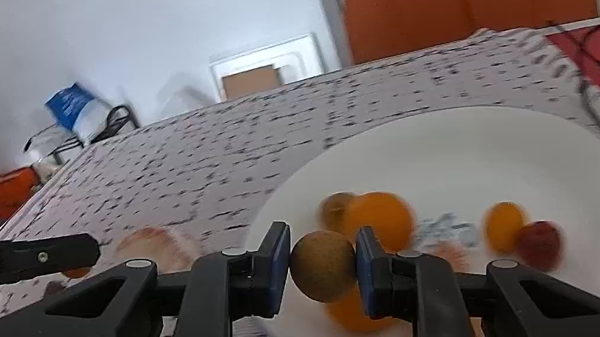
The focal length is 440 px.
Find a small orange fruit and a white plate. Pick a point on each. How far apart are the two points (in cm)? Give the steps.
Small orange fruit: at (383, 211), depth ≈ 22.4 cm
White plate: at (456, 160), depth ≈ 27.7 cm
Difference in the image plane ≈ 5.8 cm
Depth difference = 27.7 - 22.4 = 5.3 cm
Straight-line distance = sqrt(difference in the image plane^2 + depth difference^2) = sqrt(5.8^2 + 5.3^2) = 7.9 cm
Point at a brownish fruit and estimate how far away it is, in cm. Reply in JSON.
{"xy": [324, 256], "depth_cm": 11.9}
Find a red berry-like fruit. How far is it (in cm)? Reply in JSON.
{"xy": [538, 240], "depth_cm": 18.4}
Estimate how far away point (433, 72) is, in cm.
45.2
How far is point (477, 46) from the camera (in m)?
0.496
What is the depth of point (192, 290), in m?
0.078
